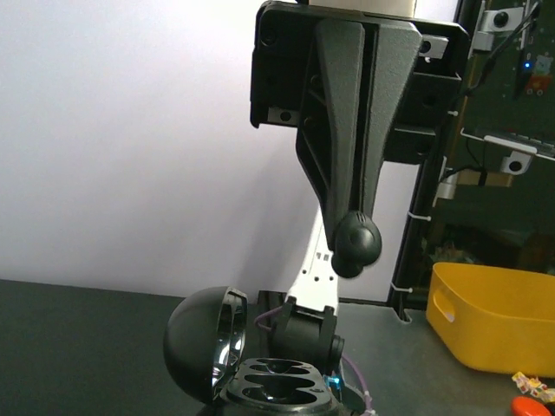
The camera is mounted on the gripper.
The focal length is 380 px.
closer to viewer the spot at pixel (101, 352) vs the spot at pixel (188, 234): The spot at pixel (101, 352).
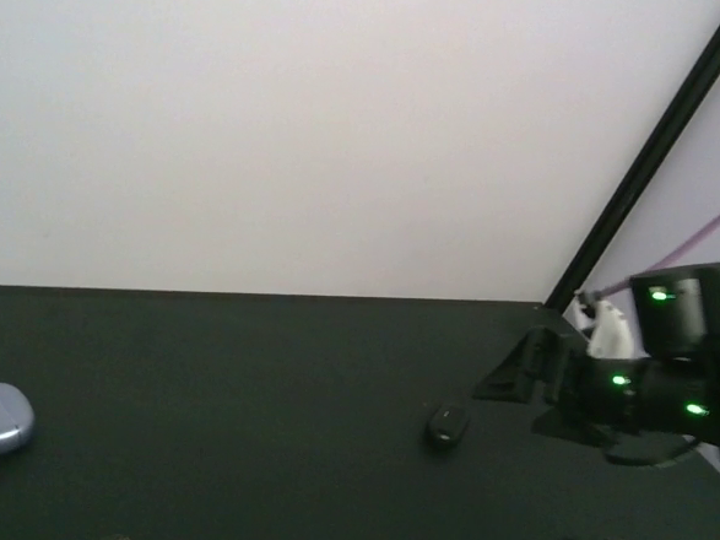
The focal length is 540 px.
closer to viewer the spot at pixel (378, 503) vs the spot at pixel (21, 438): The spot at pixel (21, 438).
